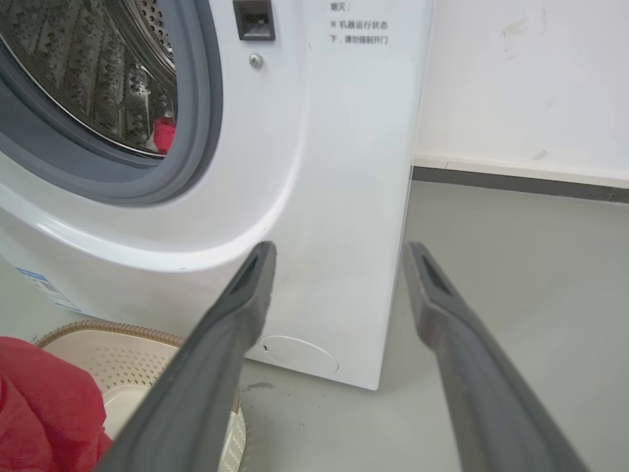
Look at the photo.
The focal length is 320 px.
The camera's distance to the dark baseboard @ (x=546, y=185) is greater than its distance to the point at (x=217, y=362) by 698 millimeters.
Of the pair the point at (x=305, y=320) and the point at (x=518, y=73), the one farther out is the point at (x=518, y=73).
Seen from the camera, of the point at (x=249, y=185) and the point at (x=466, y=78) the further one is the point at (x=466, y=78).
The point at (x=501, y=386) sits 61 millimeters from the camera.
Along the camera's viewing axis, the point at (x=357, y=431) is 457 millimeters out.
The dark baseboard @ (x=546, y=185) and the point at (x=518, y=73) are 296 millimeters apart.
The point at (x=217, y=362) lies at a distance from the point at (x=501, y=386) of about 59 millimeters.
